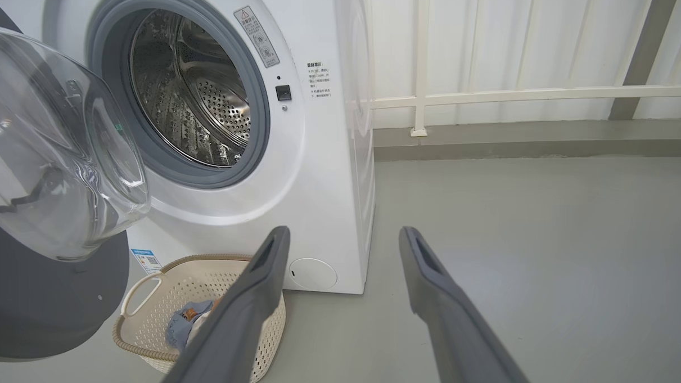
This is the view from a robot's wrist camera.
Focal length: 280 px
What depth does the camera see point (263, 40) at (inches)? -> 14.9
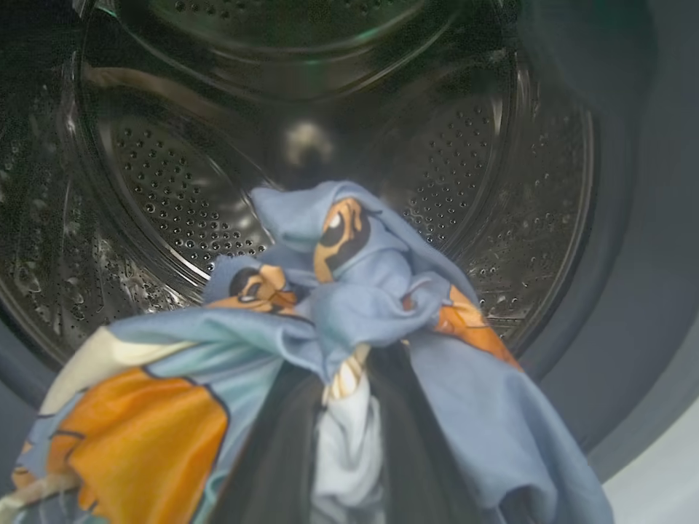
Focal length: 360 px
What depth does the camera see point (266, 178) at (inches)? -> 16.0
